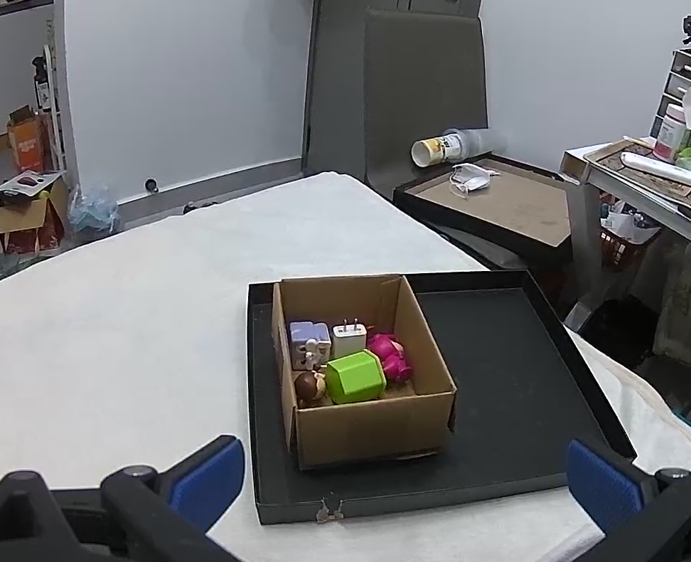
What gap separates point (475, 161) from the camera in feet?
4.23

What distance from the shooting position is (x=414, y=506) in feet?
1.57

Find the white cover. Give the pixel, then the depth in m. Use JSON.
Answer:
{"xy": [93, 352], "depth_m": 0.640}

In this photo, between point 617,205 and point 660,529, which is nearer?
point 660,529

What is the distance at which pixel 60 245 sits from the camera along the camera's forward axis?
5.305 ft

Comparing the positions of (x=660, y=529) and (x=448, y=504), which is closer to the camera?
(x=660, y=529)

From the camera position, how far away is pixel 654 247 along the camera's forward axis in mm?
1061

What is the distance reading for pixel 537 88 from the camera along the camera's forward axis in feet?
3.96

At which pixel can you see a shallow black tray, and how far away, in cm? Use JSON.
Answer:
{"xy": [505, 389], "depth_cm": 62.5}

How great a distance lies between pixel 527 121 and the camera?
126.4cm

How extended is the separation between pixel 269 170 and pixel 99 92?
30.82 inches

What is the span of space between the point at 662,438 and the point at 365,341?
39.2 cm

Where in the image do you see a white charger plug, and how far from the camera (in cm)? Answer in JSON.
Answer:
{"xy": [350, 332], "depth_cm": 60.9}

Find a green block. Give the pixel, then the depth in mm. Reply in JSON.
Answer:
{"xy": [354, 376], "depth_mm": 556}

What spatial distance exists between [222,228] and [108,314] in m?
0.27

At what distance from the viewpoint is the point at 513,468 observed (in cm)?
52.9

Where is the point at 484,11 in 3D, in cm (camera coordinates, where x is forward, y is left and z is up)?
(125.9, -34.9, 72.7)

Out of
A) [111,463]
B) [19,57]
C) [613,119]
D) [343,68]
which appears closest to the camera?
[111,463]

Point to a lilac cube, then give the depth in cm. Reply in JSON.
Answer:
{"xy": [310, 339], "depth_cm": 60.2}

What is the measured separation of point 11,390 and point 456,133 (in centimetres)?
107.8

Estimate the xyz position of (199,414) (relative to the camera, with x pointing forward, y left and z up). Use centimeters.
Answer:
(57.0, 16.6, -14.6)

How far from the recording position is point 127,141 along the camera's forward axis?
169.2 cm

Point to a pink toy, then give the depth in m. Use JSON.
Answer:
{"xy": [390, 354], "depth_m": 0.604}
